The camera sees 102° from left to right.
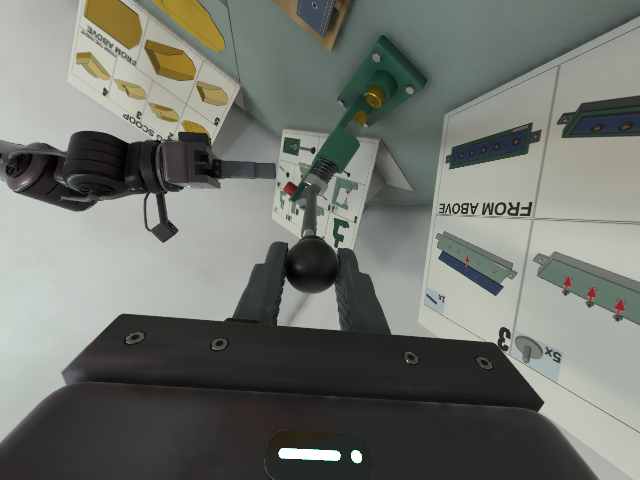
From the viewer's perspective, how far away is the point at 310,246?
139 millimetres

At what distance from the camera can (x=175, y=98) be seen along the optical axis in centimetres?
74.9

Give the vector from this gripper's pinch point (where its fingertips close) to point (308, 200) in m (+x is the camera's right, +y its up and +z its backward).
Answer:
(-0.007, 0.053, -0.107)

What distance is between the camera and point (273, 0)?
353 millimetres

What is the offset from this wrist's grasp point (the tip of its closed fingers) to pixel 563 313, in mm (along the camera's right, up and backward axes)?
(200, -47, -43)

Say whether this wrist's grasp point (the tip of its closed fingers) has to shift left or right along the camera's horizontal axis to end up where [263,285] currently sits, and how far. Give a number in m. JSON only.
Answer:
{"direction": "left", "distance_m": 0.019}

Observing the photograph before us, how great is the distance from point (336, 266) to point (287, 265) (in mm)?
27

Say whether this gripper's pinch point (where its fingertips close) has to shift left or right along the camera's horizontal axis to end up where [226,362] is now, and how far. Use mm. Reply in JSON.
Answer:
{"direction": "left", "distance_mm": 17}

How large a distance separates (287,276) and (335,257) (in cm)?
2.8

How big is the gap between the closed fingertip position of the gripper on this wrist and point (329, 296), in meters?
0.749

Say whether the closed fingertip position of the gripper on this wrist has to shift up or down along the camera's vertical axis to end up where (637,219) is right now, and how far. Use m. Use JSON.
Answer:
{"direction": "up", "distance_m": 0.025}

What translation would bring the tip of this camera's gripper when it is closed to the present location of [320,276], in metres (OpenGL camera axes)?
(0.006, -0.007, 0.028)

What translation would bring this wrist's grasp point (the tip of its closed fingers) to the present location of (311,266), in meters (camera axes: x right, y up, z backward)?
(0.001, -0.002, 0.029)

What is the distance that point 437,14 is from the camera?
0.254 meters

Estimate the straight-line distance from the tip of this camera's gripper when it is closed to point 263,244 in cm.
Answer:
85.7

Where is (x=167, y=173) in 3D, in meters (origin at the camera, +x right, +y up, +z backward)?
(-0.177, 0.077, -0.300)

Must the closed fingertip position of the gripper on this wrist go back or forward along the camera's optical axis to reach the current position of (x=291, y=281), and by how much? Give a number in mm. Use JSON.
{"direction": "back", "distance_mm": 23}

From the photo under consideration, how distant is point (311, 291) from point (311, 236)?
0.037 meters

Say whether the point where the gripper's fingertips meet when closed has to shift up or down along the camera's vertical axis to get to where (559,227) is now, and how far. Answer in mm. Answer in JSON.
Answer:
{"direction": "up", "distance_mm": 22}

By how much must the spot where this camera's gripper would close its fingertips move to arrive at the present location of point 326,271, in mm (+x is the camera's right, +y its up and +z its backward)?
(9, -5, 27)
